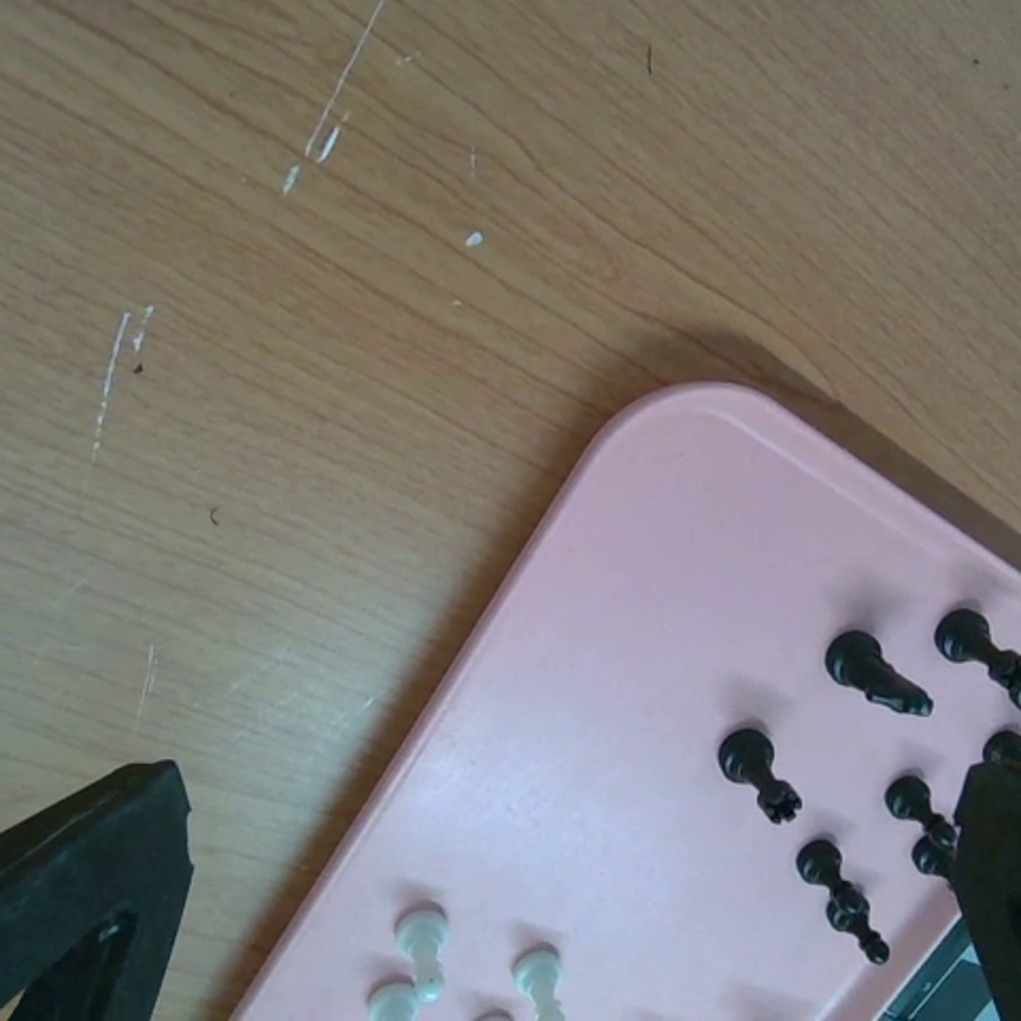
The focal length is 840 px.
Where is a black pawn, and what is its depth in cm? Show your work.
Pixel: (747, 754)
Edges: (734, 734), (781, 822)
Size in pixels = √((781 − 734)² + (822 − 734)²) = 100 px
Real size ≈ 2.9 cm
Distance from the camera = focal length × real size ÷ size in pixels = 840 × 2.9 ÷ 100 = 24.4 cm
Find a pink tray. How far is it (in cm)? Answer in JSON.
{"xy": [558, 807], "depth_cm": 24.7}
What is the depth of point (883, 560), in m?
0.248
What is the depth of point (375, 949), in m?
0.246
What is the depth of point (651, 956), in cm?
28.0
